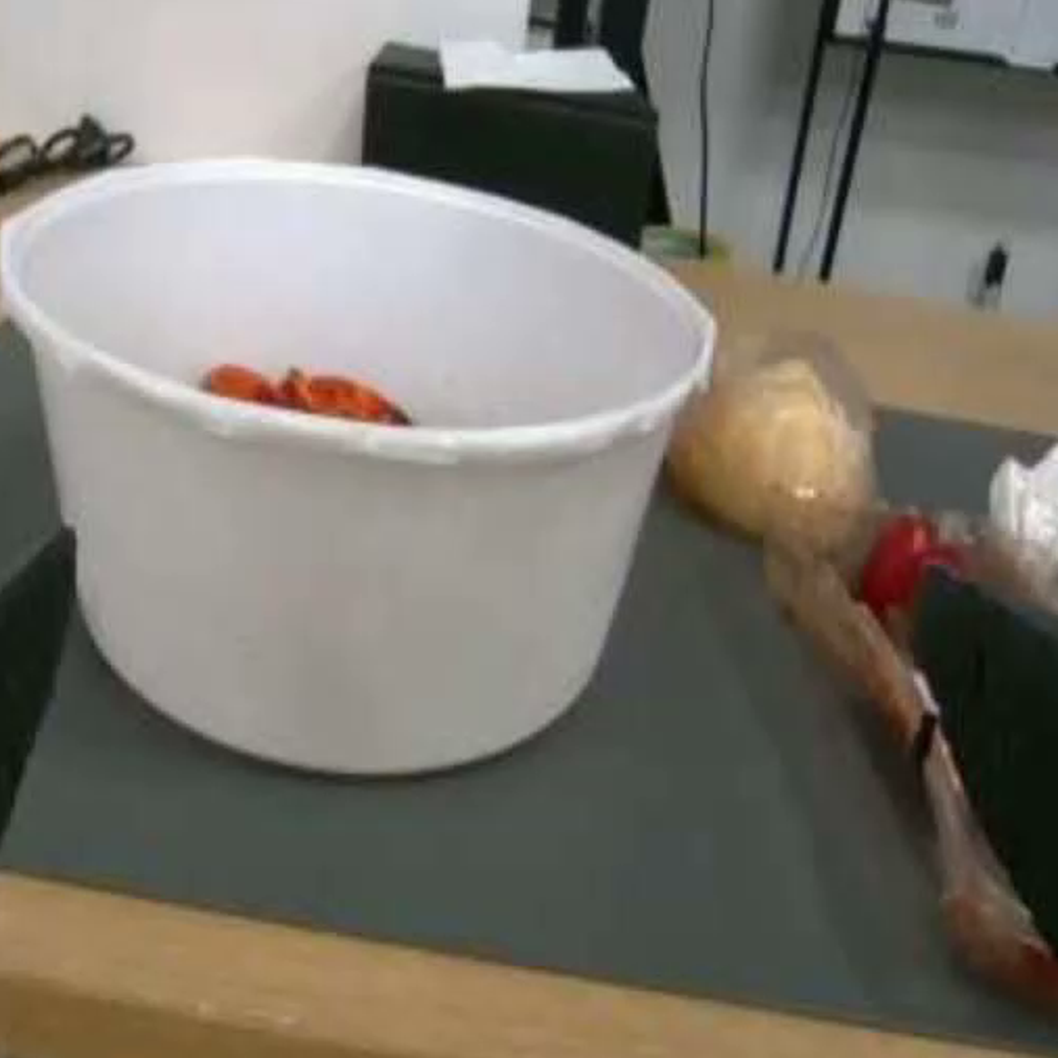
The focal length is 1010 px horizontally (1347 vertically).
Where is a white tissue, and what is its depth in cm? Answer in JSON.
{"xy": [471, 65], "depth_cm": 66.6}
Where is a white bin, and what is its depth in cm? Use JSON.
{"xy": [360, 599], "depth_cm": 25.4}
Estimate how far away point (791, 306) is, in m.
0.732
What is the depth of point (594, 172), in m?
0.658
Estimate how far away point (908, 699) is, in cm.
32.2
